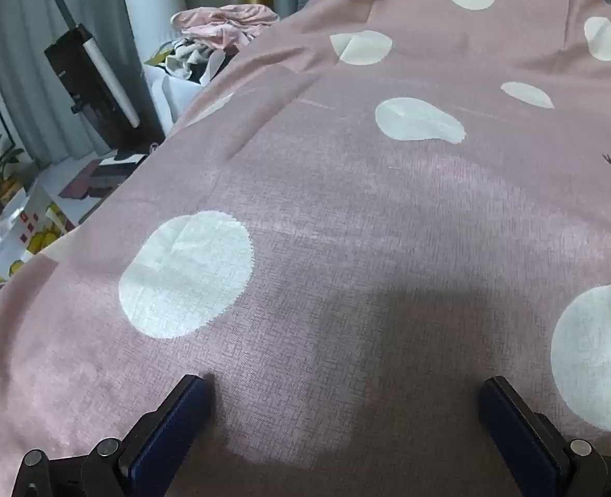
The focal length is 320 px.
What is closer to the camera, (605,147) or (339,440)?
(339,440)

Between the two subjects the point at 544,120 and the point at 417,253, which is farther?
the point at 544,120

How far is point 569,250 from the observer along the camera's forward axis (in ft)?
0.375

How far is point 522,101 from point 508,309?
0.272m

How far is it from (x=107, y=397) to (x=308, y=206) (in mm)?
126

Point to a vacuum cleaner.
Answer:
(83, 67)

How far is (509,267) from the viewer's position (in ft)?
0.391

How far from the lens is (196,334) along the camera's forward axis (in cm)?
11.7

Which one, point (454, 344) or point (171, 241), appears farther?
point (171, 241)

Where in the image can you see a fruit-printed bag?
(21, 238)

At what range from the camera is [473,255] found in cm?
12.6

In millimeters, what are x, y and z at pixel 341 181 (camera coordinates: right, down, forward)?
(18, -36, 167)

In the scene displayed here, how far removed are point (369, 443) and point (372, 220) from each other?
97 millimetres

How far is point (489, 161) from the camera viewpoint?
0.171m

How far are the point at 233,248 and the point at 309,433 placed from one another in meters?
0.087

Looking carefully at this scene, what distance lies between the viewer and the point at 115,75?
89.3 cm

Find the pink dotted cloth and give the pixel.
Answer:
(348, 191)

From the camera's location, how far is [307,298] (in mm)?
123

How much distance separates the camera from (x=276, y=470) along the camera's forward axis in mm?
82

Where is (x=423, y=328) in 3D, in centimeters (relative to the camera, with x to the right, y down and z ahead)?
(4.3, 2.9, 10.8)
